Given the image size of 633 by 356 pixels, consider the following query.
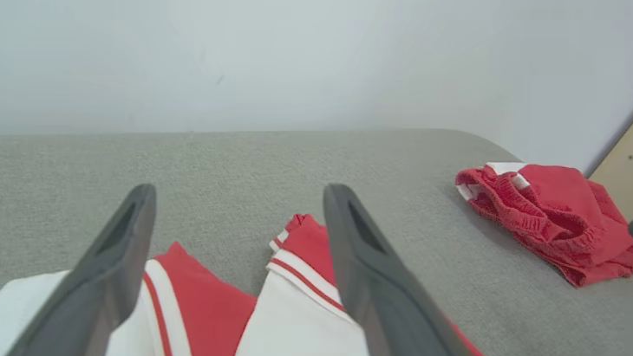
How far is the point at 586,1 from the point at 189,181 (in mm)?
880

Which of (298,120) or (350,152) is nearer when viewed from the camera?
(350,152)

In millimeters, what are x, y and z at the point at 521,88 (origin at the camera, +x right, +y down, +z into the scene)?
(412, -185, 947)

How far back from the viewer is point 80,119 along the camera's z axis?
0.49m

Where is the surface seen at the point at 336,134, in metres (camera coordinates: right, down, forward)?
(0.022, -0.054, 0.532)

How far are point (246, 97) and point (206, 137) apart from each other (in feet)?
0.64

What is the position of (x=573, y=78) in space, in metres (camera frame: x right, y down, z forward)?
(0.557, -0.222, 1.030)

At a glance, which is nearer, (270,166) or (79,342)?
(79,342)

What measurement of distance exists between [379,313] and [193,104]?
1.766 feet

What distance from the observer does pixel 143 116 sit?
535mm

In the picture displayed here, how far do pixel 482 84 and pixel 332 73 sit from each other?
1.166 feet

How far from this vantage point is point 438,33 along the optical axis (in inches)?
28.59

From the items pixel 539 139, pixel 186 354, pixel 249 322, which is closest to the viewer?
pixel 186 354

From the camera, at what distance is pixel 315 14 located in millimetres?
581

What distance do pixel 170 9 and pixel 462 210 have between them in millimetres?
390

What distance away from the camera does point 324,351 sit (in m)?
0.22

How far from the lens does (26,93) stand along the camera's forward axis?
17.05 inches

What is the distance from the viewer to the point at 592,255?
410mm

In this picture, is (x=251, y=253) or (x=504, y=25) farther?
(x=504, y=25)

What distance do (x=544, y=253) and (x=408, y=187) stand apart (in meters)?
0.13

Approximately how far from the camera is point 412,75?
75.7cm

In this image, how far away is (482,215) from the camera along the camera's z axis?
463mm

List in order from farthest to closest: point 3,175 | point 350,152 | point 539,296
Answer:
point 350,152 → point 539,296 → point 3,175
